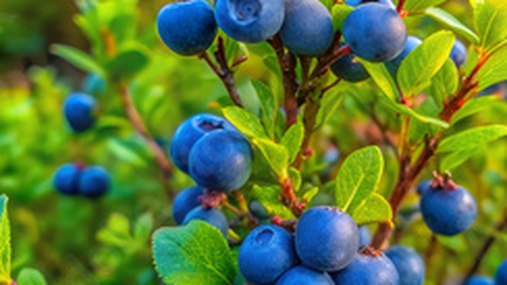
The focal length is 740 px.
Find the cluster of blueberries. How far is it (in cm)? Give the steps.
Location: (82, 173)
Edges: (79, 92), (88, 198)
Apparent size = √((88 − 79)² + (198 − 92)²) = 106 px
Physical size ≈ 3.5 cm
Distance = focal length × physical size / apparent size = 740 × 3.5 / 106 = 24.4 cm
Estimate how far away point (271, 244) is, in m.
0.122
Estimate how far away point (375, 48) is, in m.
0.118
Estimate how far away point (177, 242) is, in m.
0.134
